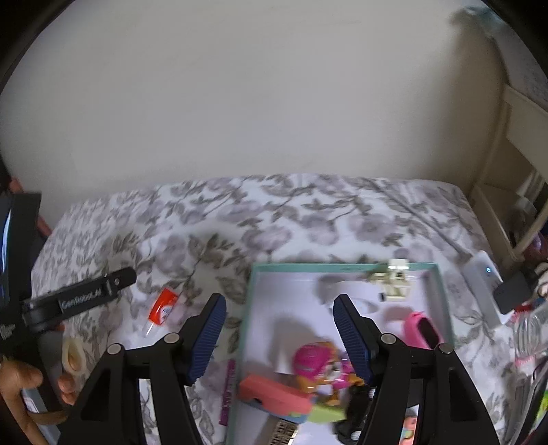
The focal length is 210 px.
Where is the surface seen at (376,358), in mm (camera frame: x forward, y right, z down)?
(66, 39, 46)

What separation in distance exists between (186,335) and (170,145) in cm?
43.3

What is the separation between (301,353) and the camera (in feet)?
0.488

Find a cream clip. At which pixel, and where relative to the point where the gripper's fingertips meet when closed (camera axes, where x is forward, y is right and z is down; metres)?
[396, 279], offset (0.065, 0.123, 0.004)

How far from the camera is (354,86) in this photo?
0.261 metres

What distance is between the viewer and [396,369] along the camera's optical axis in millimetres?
55

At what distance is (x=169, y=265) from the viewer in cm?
29.2

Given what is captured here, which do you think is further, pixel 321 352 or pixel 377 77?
pixel 377 77

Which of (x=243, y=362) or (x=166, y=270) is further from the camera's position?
(x=166, y=270)

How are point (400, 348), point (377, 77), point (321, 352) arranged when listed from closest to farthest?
1. point (400, 348)
2. point (321, 352)
3. point (377, 77)

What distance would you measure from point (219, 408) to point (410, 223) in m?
0.362

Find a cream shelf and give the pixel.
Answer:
[507,192]

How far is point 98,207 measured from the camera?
17.83 inches

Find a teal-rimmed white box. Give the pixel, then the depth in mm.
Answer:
(343, 267), 231 mm

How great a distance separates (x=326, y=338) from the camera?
0.206m

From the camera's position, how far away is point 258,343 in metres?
0.211

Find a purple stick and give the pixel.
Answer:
[228,394]

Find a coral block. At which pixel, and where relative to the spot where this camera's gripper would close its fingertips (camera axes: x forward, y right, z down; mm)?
(274, 394), offset (20, -4, 97)

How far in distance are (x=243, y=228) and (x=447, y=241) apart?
327 millimetres

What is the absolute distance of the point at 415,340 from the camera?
15.5cm

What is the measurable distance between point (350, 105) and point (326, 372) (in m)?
0.375

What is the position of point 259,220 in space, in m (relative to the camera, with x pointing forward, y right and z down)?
(0.323, -0.027, -0.032)

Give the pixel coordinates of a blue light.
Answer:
(488,270)
